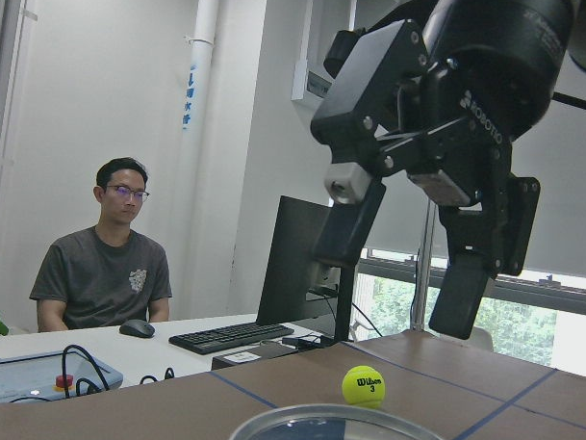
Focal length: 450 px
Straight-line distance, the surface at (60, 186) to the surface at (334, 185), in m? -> 2.44 meters.
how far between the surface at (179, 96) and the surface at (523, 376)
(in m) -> 2.42 meters.
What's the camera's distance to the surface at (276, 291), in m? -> 1.08 meters.
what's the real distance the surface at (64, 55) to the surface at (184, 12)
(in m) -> 0.81 meters.
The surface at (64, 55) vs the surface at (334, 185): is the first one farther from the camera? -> Yep.
